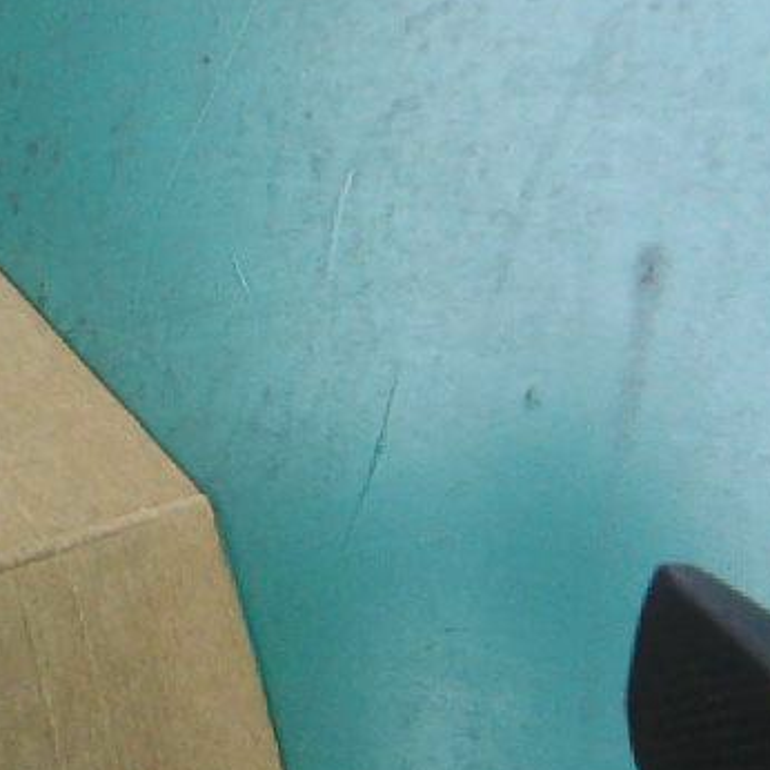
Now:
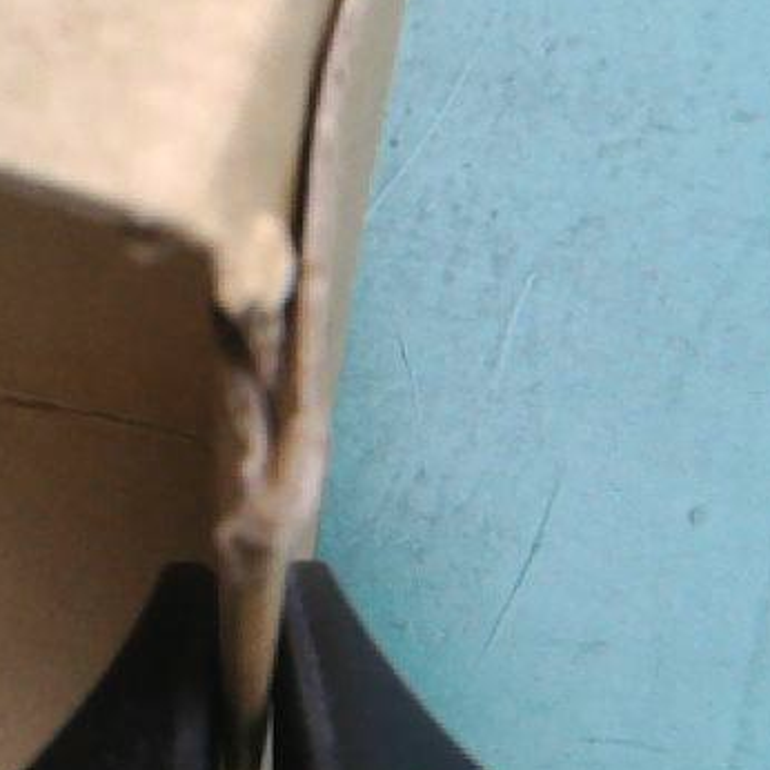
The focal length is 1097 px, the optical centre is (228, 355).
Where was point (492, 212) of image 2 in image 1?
[305, 115]
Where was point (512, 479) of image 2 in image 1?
[350, 384]
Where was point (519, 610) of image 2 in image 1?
[369, 510]
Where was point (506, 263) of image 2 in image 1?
[323, 166]
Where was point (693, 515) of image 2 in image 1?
[530, 395]
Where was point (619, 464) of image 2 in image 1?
[453, 353]
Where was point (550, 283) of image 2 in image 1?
[369, 179]
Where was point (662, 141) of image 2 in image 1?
[469, 1]
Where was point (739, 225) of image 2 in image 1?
[559, 78]
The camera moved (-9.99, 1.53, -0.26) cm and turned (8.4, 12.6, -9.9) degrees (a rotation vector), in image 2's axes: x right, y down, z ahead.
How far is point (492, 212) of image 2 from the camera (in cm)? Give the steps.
Match in image 1: (305, 115)
Lens distortion: small
With the camera's turn undone = (305, 115) rotated by (-8.4, -12.6, 9.9) degrees = (90, 274)
Disparity in x = 90 - 492 = -402 px
Pixels from centre = 90 - 228 = -138 px
Depth = (focal length * move right - pixels from centre * move ahead) / disparity = (1097 * (-9.99) - (-138) * (-0.26)) / (-402) = (-10959.03 - 35.88) / (-402) = -10994.91 / (-402) = 27.4 cm
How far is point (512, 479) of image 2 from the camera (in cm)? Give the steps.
Match in image 1: (350, 384)
Lens distortion: small
With the camera's turn undone = (350, 384) rotated by (-8.4, -12.6, 9.9) degrees = (87, 547)
Disparity in x = 87 - 512 = -425 px
Pixels from centre = 87 - 228 = -141 px
Depth = (focal length * move right - pixels from centre * move ahead) / disparity = (1097 * (-9.99) - (-141) * (-0.26)) / (-425) = (-10959.03 - 36.66) / (-425) = -10995.69 / (-425) = 25.9 cm
